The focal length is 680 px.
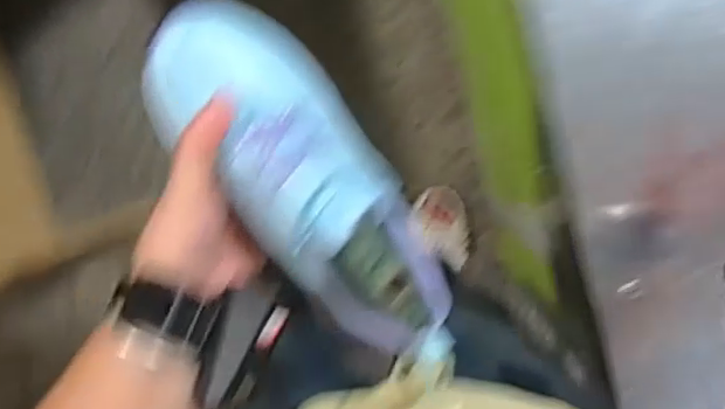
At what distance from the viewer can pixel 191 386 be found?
0.39m

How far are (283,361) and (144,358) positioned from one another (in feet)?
0.76

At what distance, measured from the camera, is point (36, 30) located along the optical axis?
4.171 ft

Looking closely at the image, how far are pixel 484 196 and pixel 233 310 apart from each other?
0.99m

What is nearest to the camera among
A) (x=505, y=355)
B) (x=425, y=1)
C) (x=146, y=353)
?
(x=146, y=353)

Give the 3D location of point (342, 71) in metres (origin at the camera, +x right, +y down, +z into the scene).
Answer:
(-0.040, -0.266, 1.366)

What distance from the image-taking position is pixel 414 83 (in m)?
1.33

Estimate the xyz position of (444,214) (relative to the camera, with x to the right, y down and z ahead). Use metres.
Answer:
(0.158, 0.019, 1.301)

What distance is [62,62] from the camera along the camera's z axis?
51.62 inches

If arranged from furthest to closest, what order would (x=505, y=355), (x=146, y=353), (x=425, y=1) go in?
(x=425, y=1)
(x=505, y=355)
(x=146, y=353)

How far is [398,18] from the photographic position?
51.09 inches

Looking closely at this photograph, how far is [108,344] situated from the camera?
38.2 centimetres

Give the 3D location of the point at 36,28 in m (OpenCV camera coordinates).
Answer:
(-0.596, -0.323, 1.270)

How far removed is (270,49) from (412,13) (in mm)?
924

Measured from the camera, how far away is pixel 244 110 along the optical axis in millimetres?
391

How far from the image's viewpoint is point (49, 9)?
127.1cm

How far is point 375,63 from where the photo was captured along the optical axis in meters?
1.34

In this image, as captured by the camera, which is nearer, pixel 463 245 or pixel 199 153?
pixel 199 153

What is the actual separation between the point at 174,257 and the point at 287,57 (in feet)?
0.45

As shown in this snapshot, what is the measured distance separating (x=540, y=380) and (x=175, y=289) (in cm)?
33.6

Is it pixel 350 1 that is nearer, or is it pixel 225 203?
pixel 225 203

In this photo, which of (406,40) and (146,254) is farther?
(406,40)
